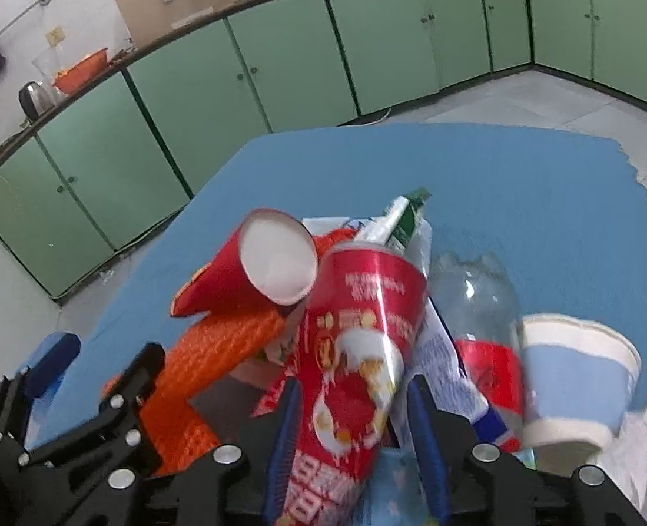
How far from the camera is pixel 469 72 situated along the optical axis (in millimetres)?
1760

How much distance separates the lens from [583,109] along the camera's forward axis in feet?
4.574

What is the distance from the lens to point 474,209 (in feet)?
0.994

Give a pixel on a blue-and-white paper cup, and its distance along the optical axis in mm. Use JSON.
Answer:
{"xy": [571, 380], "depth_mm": 137}

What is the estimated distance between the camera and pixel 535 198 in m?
0.288

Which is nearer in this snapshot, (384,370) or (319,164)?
(384,370)

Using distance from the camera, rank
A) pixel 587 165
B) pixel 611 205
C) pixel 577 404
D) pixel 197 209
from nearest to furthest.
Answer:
pixel 577 404, pixel 611 205, pixel 587 165, pixel 197 209

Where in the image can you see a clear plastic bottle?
[477,292]

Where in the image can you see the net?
(221, 350)

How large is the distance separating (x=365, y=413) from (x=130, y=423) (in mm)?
106

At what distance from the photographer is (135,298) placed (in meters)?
0.381

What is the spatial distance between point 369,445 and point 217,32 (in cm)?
154.8

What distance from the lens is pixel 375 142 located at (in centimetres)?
45.0

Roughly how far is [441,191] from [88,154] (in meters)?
1.470

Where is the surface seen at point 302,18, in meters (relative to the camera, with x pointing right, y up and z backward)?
(-0.112, 1.058, -1.301)

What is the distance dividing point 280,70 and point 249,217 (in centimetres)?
146.6

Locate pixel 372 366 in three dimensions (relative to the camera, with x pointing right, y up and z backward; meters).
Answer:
(0.018, -0.038, -0.128)

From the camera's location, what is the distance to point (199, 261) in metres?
0.383

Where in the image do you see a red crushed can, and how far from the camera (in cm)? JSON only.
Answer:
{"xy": [354, 363], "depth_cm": 13.1}

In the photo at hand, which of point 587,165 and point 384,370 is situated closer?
point 384,370

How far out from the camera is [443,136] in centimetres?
41.8
